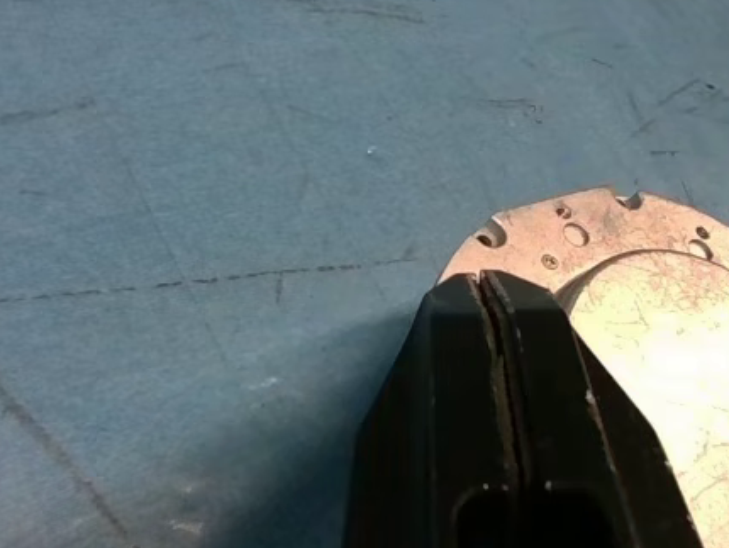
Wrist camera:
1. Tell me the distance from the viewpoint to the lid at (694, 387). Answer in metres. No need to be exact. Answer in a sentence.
Relative to the camera, the lid at (694, 387) sits at a depth of 0.10 meters.
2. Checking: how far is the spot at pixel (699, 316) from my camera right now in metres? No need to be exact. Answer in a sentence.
From where the picture was taken, the spot at pixel (699, 316) is about 0.11 meters away.
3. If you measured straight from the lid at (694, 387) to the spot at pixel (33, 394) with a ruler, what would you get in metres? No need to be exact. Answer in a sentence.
Measured point to point, the lid at (694, 387) and the spot at pixel (33, 394) are 0.10 meters apart.
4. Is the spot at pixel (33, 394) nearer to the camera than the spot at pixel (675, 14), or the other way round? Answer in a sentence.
The spot at pixel (675, 14) and the spot at pixel (33, 394) differ in depth, and the closer of them is the spot at pixel (33, 394).
